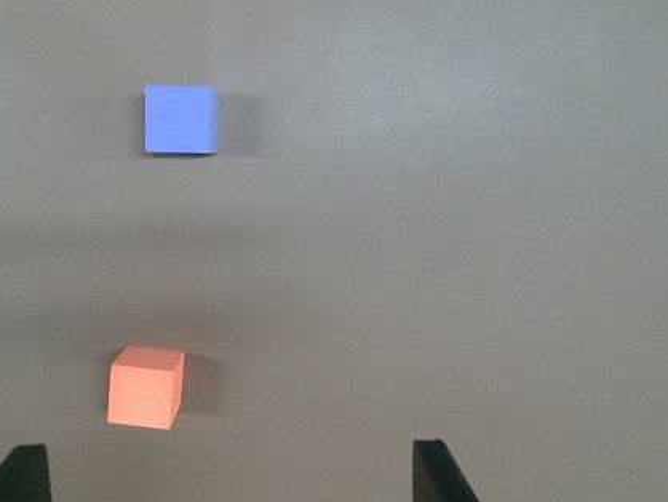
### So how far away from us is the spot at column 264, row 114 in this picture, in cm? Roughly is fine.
61 cm

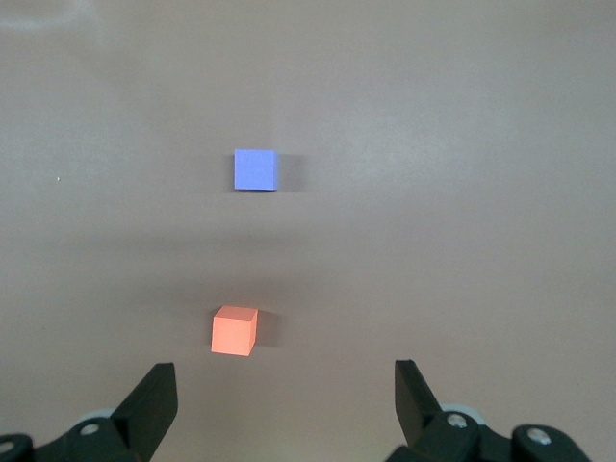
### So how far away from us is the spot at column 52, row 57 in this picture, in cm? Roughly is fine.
61 cm

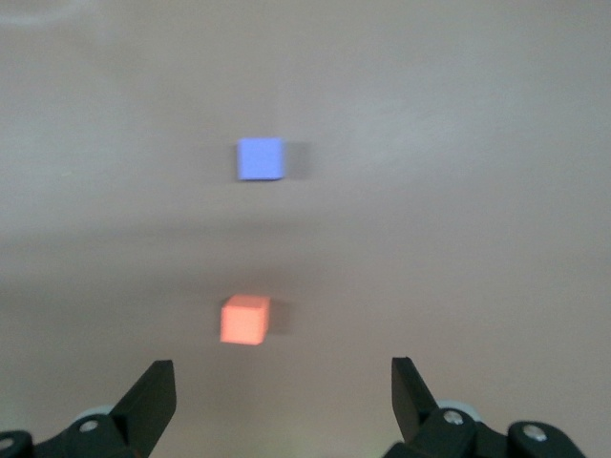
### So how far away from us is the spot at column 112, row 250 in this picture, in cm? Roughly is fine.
62 cm

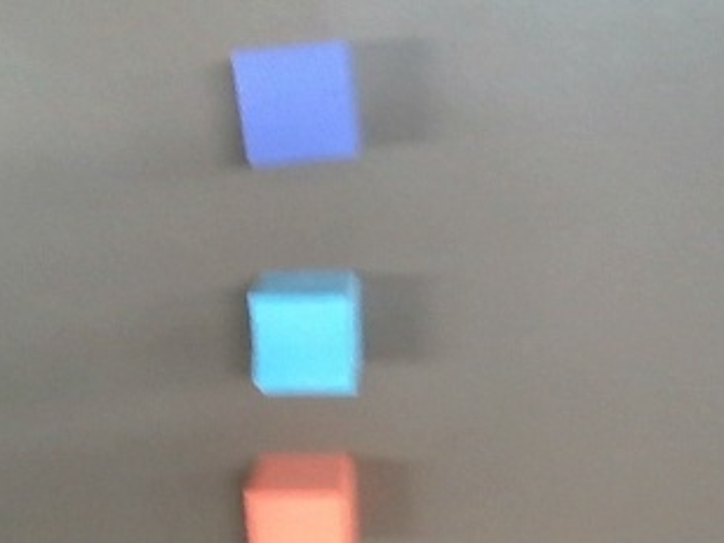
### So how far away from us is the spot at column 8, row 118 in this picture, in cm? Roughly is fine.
59 cm

